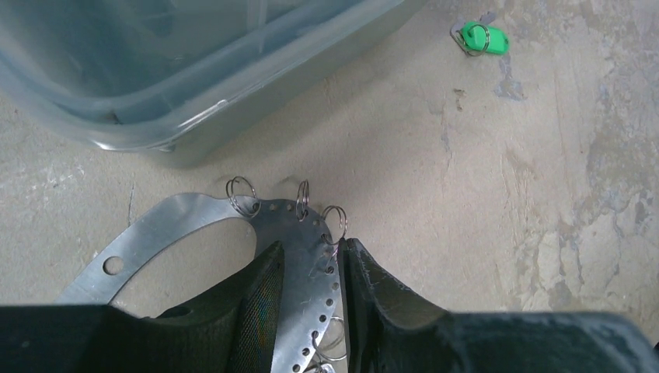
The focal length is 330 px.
quick q: point <429, 179> under 400 millimetres from the cam?
A: No
B: Yes
-> B: Yes
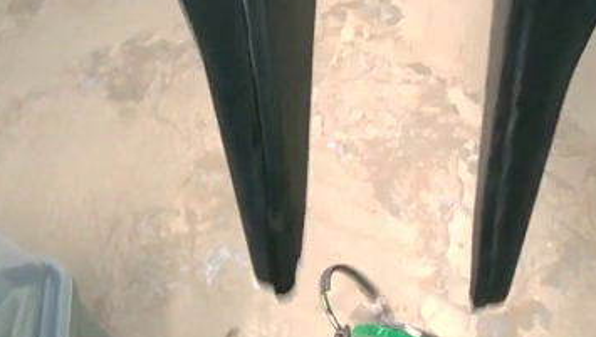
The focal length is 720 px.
quick q: point <109, 91> under 300 millimetres from the cam?
A: No
B: Yes
-> A: No
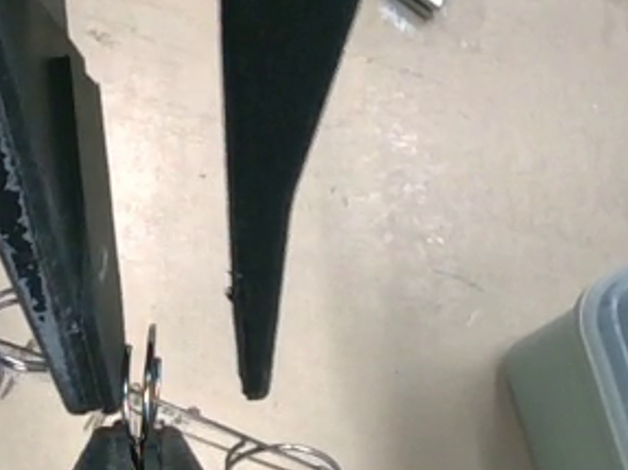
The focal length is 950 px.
quick q: point <18, 151> under 50 millimetres from the cam?
A: No
B: Yes
-> A: No
